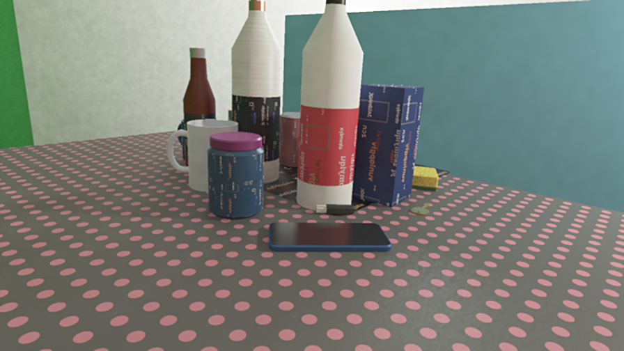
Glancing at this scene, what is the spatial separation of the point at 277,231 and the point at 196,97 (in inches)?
13.78

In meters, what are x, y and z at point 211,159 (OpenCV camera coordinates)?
(-0.136, -0.022, 0.535)

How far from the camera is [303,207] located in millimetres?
612

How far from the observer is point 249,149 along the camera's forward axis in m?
0.531

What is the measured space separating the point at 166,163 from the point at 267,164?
0.248m

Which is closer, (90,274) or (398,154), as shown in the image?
(90,274)

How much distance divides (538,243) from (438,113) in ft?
2.174

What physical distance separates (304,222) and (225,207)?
0.110 metres

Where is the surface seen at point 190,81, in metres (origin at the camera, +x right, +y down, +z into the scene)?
(-0.224, -0.174, 0.728)

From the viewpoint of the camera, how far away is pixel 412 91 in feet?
1.979

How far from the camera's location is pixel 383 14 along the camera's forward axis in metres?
1.185

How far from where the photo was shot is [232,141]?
1.706 feet

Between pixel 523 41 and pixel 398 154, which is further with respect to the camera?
pixel 523 41

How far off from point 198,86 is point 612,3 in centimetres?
87.8

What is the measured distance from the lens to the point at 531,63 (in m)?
0.958

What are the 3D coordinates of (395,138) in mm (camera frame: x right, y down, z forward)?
(128, -56, 604)

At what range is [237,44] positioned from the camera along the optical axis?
664 mm

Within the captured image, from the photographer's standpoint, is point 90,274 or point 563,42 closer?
point 90,274

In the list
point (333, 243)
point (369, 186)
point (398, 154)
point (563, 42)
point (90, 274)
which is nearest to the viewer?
point (90, 274)

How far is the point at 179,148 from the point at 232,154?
1.602ft

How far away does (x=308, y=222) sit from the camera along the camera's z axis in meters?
0.535

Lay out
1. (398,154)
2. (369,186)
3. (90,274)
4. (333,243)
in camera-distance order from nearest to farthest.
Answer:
(90,274), (333,243), (398,154), (369,186)

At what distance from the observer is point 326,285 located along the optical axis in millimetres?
401
